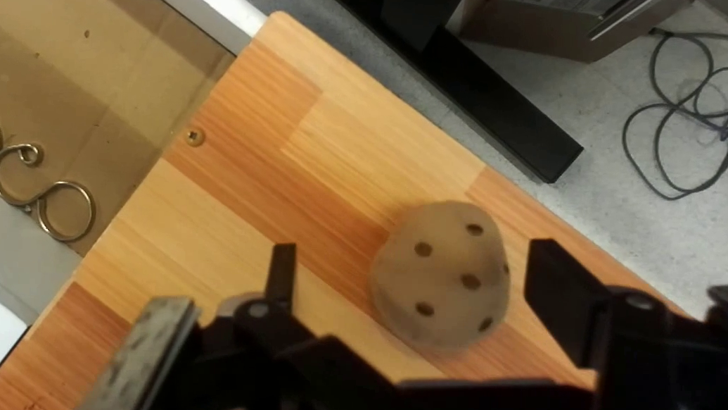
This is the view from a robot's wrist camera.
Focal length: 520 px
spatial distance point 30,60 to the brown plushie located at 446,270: 279 mm
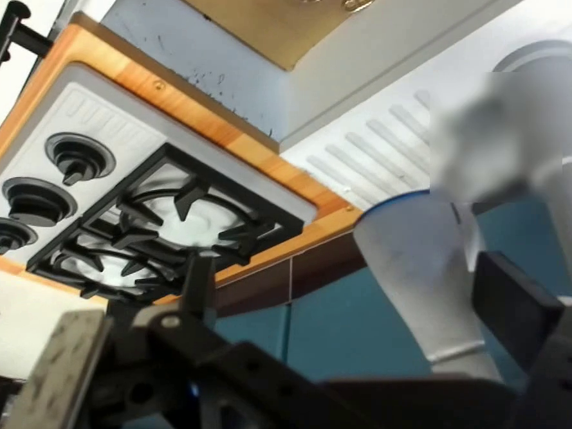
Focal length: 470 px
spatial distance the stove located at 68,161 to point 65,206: 61 mm
